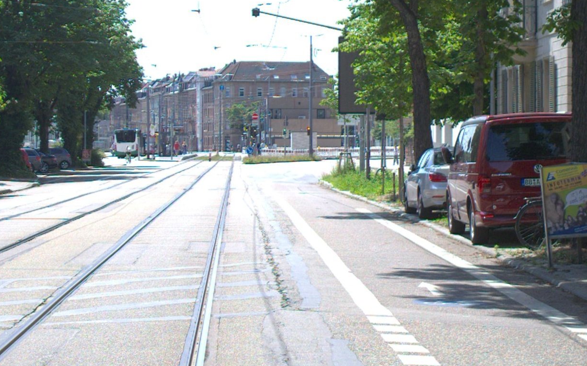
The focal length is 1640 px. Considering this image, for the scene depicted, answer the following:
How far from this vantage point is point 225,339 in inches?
517

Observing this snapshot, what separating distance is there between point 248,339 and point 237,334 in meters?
0.29

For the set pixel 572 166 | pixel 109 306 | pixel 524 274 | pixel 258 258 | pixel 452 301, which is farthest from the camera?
pixel 572 166

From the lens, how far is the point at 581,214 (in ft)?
66.5

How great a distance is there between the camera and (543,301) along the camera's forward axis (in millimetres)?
17358

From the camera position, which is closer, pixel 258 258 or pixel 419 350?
pixel 419 350

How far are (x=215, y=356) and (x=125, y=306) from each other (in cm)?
354

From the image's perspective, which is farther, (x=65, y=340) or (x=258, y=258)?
(x=258, y=258)

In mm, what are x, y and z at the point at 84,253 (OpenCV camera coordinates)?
(-2980, 1000, 23368)

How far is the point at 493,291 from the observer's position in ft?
60.9

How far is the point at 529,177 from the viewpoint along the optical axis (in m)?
24.5

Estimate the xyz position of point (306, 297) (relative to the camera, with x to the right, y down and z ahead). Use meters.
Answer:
(0.14, 1.17, 16.93)

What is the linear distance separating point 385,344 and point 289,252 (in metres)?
11.1

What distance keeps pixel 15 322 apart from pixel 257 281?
519cm

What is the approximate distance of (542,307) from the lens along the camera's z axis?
16832 millimetres

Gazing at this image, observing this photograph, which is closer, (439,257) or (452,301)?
(452,301)

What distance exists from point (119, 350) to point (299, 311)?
361 cm

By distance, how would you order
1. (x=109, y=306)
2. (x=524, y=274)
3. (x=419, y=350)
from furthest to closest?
(x=524, y=274) > (x=109, y=306) > (x=419, y=350)

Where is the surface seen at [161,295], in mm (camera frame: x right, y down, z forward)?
(-1325, 1129, 16531)

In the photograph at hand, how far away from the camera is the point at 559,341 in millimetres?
13752

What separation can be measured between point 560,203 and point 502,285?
163 centimetres

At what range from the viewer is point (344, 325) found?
14.2 meters

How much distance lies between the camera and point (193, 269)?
20.3 meters
